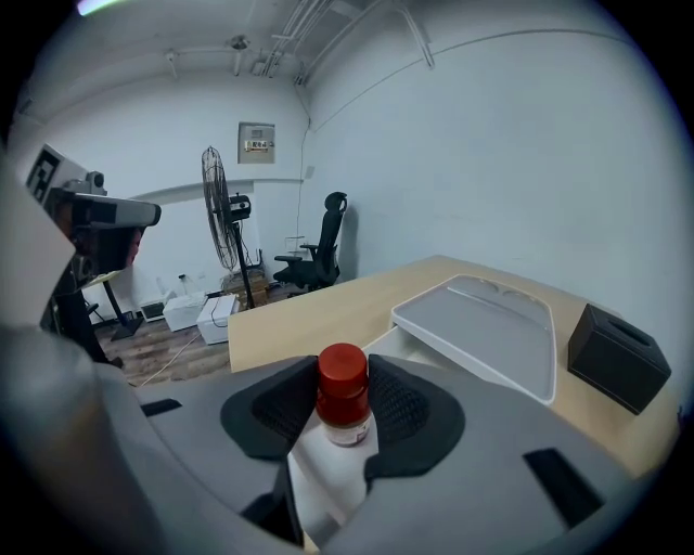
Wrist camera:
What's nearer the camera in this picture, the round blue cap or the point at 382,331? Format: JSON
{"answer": null}

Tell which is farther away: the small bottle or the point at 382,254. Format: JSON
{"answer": "point at 382,254"}

